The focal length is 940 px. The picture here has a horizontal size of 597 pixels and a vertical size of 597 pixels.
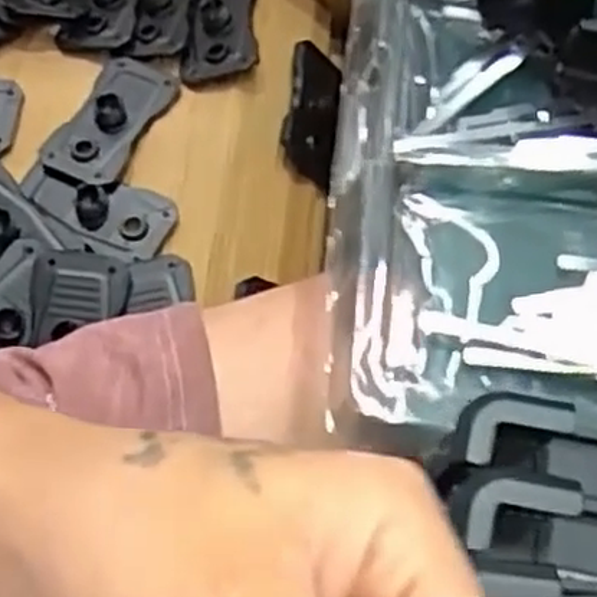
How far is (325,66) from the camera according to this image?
70.1 centimetres

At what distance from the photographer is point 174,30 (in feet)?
2.271

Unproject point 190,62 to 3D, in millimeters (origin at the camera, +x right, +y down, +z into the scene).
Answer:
(-79, -174, 677)

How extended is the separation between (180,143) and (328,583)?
511 mm

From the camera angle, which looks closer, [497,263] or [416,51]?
[497,263]

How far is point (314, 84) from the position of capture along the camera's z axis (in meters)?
0.688

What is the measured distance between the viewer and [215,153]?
2.159 feet

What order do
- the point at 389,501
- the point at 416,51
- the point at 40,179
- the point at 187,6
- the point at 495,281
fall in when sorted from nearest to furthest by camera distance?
the point at 389,501
the point at 495,281
the point at 416,51
the point at 40,179
the point at 187,6

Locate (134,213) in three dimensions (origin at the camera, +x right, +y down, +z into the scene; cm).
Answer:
(-11.1, -5.7, 62.5)

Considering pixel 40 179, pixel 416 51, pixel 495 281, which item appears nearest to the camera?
pixel 495 281

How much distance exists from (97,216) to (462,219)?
0.320 metres

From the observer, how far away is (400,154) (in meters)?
0.359

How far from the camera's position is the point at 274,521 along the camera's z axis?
18.0 cm

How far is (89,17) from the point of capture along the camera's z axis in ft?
2.262

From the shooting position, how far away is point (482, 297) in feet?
1.177

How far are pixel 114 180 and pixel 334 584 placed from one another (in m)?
0.494

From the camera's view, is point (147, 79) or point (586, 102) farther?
point (147, 79)

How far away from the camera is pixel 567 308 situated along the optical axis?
342 millimetres

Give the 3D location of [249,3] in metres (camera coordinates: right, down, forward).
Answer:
(-0.037, -0.223, 0.697)

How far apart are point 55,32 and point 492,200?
44.4cm

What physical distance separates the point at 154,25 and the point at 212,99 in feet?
0.275

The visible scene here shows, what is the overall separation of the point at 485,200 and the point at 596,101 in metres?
0.063

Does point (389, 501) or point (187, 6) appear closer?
point (389, 501)
